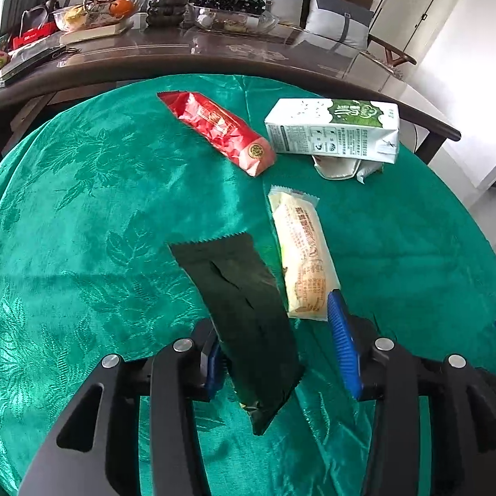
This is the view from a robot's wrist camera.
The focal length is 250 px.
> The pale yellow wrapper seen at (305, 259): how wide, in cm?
Approximately 2.9 centimeters.
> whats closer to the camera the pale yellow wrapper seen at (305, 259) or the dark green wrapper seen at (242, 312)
The dark green wrapper is in front.
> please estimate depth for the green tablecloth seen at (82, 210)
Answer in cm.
That's 13.3 centimeters.
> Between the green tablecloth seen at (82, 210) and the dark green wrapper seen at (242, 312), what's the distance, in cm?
Around 14.4 centimeters.
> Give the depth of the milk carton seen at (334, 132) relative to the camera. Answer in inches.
Looks like 7.8 inches.
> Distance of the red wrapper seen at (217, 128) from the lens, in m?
It's roughly 0.190 meters from the lens.
